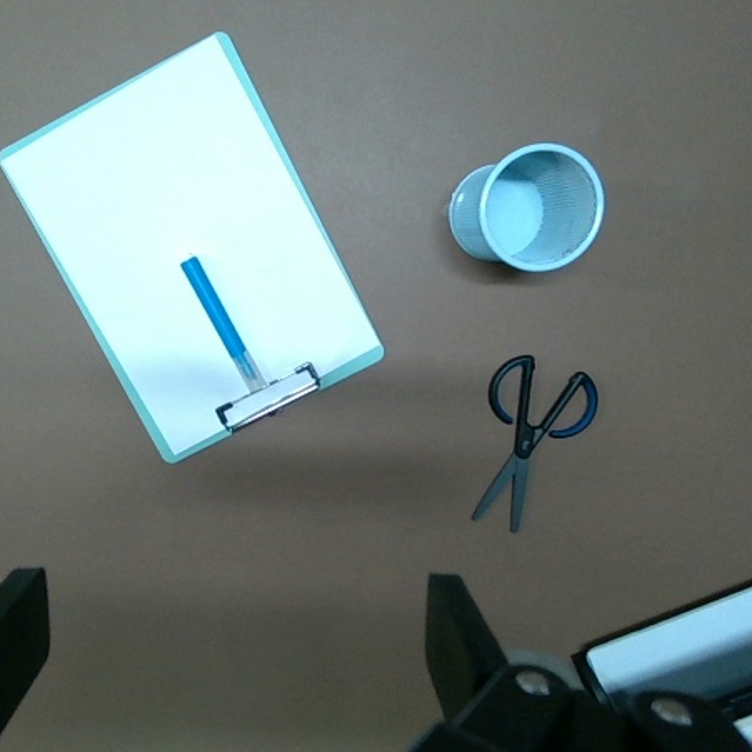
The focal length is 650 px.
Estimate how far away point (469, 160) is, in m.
0.548
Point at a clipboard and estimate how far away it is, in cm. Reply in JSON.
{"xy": [165, 172], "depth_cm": 55.1}
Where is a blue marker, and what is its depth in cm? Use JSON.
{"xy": [199, 277], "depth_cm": 55.2}
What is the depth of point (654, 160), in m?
0.547
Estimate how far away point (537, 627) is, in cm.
60.8
